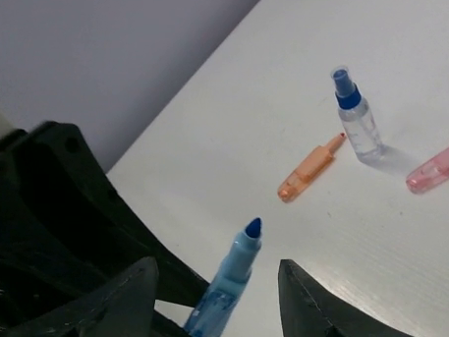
Prompt: Compute the depth of the orange highlighter in camera coordinates. In mm, please. A rough figure will do.
Response: 479 mm.

Prompt: open gripper how much for the small blue-capped bottle at (356, 115) (mm)? A rough figure will do.
Response: 29 mm.

